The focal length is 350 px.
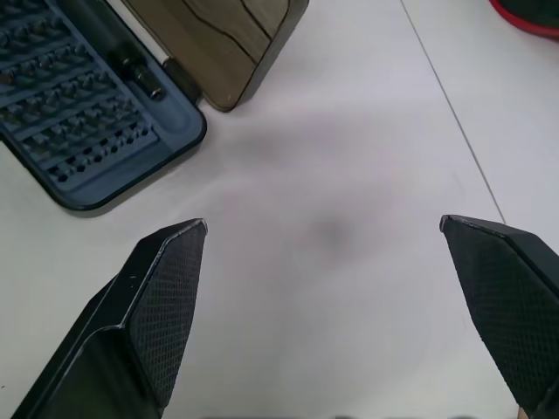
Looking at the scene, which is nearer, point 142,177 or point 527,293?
point 527,293

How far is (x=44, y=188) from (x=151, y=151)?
0.162 ft

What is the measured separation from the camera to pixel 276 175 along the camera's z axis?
7.86 inches

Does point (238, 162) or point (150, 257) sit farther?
point (238, 162)

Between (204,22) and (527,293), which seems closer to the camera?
(527,293)

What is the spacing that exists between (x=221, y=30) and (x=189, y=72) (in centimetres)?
3.8

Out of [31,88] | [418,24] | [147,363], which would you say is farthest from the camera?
[418,24]

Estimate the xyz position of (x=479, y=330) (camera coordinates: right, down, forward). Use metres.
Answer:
(0.049, 0.030, 0.084)

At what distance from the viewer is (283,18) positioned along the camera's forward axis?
13.6 cm

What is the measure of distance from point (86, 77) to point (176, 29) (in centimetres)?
5.6

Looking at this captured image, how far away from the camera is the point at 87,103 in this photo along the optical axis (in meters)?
0.167

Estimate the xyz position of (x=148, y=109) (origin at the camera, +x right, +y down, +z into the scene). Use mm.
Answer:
(-67, -52, 177)

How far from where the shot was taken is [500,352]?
0.075 meters

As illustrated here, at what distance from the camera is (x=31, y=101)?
0.522 ft

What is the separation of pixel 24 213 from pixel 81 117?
0.169ft

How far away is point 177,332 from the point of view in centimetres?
7.6

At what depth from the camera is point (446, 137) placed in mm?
279

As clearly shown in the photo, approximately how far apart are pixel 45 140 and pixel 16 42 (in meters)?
0.052

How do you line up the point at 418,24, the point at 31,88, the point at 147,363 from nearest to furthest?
1. the point at 147,363
2. the point at 31,88
3. the point at 418,24

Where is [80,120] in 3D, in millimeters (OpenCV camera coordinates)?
(-95, -43, 165)

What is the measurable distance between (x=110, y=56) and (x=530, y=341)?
20.2 centimetres

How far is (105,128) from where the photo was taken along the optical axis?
0.168 metres

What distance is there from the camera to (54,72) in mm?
165
